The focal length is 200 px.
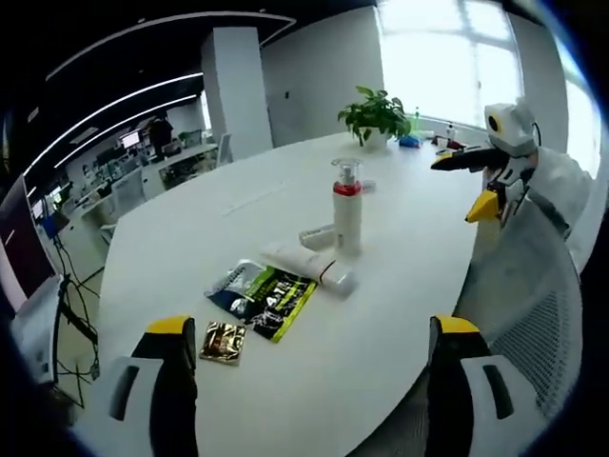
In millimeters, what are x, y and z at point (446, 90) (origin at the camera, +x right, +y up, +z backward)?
(1542, 1551, -1459)

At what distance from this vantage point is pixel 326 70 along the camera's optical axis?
2.31 metres

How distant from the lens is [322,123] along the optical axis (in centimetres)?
286.9

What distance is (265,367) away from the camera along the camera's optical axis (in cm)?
20.7

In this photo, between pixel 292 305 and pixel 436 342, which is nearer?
pixel 436 342

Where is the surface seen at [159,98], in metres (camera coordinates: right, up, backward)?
(-3.656, 3.199, -3.113)

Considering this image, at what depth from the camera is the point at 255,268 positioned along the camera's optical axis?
1.154 ft

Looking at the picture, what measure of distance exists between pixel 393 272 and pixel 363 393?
0.20m

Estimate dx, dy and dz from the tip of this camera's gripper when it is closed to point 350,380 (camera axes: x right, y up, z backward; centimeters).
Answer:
(5.1, -12.6, -6.1)

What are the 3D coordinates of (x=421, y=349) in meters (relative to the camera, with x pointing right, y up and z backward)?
(0.145, -0.155, -0.198)

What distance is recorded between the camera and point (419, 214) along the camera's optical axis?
44.9cm

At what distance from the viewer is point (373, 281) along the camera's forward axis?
1.007 ft

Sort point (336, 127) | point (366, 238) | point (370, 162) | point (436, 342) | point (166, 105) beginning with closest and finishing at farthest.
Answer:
point (436, 342), point (366, 238), point (370, 162), point (336, 127), point (166, 105)

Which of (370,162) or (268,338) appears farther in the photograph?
(370,162)

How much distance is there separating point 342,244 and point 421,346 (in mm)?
216

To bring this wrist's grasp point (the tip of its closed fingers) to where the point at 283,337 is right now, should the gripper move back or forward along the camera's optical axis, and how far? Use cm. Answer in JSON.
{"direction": "forward", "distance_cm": 11.9}

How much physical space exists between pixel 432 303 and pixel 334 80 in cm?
307.5

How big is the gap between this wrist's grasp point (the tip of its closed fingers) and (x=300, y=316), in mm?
163

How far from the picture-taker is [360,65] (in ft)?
6.43

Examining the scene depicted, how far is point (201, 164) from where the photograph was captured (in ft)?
9.51

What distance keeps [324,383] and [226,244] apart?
34.9 centimetres

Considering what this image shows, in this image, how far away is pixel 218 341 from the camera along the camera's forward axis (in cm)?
23.6

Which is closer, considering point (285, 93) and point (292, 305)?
point (292, 305)

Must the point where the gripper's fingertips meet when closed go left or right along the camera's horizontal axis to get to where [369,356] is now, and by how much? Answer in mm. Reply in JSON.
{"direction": "right", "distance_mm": 78}

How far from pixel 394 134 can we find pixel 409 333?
3.346ft

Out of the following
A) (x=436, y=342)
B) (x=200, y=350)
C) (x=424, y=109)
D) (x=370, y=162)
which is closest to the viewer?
(x=436, y=342)

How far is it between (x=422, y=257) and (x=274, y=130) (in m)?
3.85
